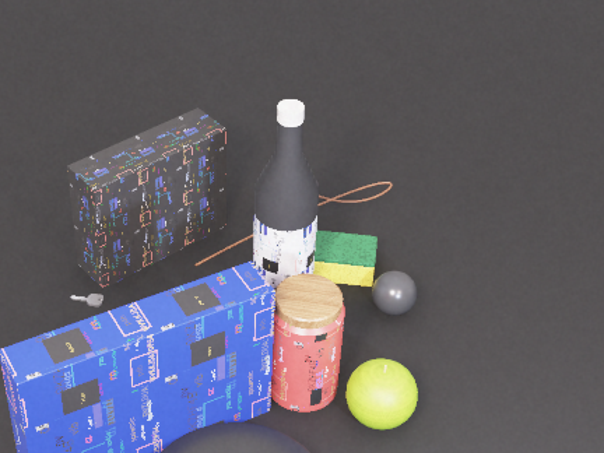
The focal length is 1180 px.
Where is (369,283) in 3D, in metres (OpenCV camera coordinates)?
(0.088, 0.073, 1.537)

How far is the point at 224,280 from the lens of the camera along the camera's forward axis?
4.121 feet

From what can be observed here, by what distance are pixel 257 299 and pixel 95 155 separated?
343mm

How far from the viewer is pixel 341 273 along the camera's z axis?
153.1 cm

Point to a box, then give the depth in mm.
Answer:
[139,379], 1221 mm

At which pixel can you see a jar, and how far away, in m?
[306, 341], 1.293 m

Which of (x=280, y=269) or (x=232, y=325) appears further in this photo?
(x=280, y=269)

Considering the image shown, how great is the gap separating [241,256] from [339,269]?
0.455 ft

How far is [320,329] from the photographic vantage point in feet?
4.231

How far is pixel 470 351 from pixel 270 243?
0.284 meters

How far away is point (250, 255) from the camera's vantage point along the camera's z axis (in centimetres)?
157.9

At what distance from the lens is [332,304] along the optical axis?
1.297 meters

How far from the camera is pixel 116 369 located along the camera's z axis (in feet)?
3.916

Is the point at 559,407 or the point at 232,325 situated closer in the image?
the point at 232,325

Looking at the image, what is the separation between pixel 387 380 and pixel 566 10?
1.019 metres

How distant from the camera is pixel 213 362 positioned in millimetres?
1267

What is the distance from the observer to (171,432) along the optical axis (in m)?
1.303

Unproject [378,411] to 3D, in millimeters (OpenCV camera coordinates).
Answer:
(85, 206, 1317)
